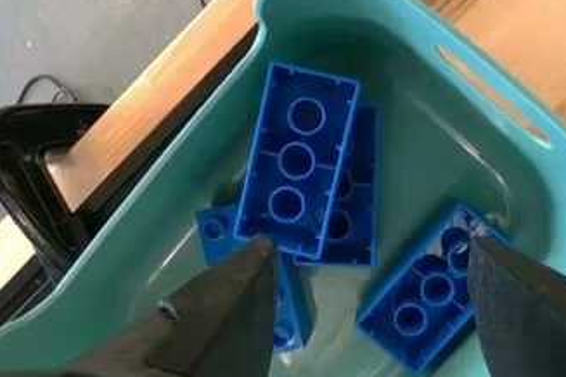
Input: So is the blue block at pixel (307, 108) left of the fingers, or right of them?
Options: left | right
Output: left
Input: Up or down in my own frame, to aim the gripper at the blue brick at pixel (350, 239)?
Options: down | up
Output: down
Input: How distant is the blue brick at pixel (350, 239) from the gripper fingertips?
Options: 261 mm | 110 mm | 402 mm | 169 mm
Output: 110 mm
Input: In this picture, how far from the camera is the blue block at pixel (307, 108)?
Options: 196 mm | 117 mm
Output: 196 mm
